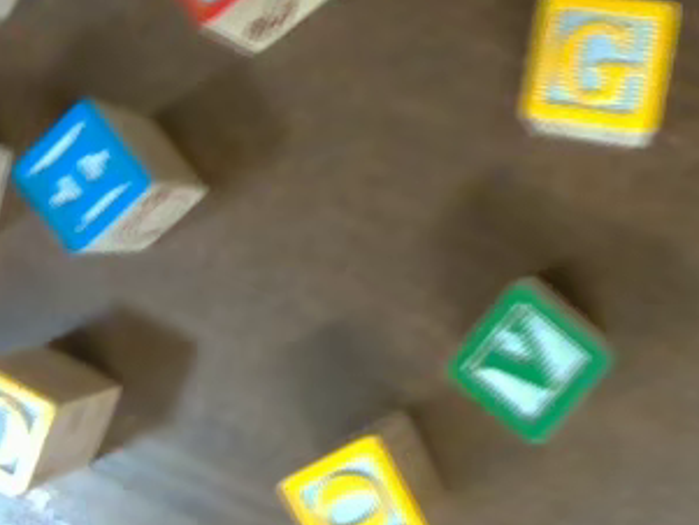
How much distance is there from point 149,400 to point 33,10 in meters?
0.13

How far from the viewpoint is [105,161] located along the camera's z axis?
219mm

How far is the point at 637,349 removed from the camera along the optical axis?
206 mm

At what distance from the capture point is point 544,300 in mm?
183

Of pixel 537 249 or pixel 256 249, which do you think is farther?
pixel 256 249

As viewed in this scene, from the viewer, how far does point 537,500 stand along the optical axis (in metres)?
0.21

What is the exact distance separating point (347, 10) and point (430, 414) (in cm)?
12.2

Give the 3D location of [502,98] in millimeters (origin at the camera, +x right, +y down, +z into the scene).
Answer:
(45, -47, 217)

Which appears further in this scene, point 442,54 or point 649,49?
point 442,54

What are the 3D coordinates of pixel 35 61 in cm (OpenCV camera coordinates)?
(-9.7, -6.3, 26.6)

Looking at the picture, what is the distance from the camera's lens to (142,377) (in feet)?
0.83

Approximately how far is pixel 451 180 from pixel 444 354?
0.05 meters

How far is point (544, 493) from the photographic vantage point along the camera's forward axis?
0.21m

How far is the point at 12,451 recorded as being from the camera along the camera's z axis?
231 millimetres

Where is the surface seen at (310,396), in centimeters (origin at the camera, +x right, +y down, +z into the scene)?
(-1.1, 4.1, 23.4)

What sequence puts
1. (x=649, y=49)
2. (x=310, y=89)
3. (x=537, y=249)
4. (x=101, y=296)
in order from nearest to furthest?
(x=649, y=49) < (x=537, y=249) < (x=310, y=89) < (x=101, y=296)

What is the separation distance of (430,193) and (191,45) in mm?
88

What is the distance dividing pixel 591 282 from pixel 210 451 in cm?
12.9

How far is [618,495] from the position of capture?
20.7 centimetres

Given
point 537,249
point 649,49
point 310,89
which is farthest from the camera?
point 310,89

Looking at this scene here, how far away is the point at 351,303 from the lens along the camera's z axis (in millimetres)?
229

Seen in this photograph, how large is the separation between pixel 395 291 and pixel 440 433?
1.75 inches

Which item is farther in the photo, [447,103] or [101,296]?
[101,296]
